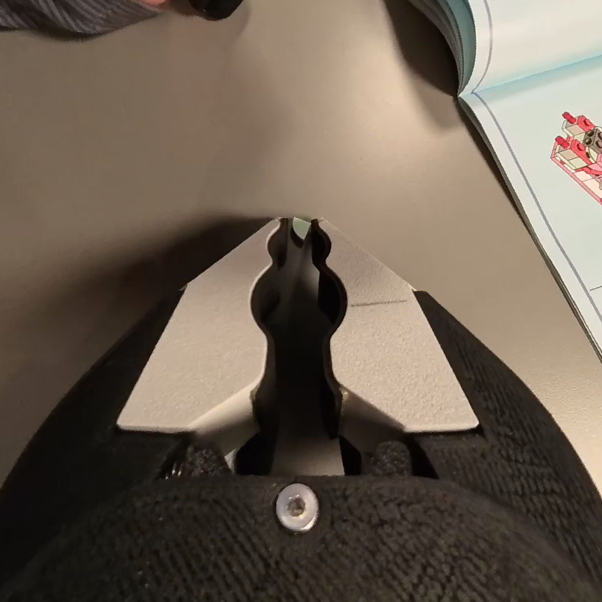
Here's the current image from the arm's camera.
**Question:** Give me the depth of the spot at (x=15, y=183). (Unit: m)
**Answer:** 0.160 meters

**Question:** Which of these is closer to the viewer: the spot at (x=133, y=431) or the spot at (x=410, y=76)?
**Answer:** The spot at (x=133, y=431)

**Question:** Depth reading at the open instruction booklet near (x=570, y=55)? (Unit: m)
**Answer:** 0.153 meters

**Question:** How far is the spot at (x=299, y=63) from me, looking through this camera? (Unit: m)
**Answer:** 0.167 meters

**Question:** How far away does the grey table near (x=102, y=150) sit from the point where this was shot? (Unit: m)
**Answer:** 0.162 meters

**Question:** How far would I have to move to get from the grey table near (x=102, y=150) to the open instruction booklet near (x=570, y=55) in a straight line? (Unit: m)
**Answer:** 0.221 meters

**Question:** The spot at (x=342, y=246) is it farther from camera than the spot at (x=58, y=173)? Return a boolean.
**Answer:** False

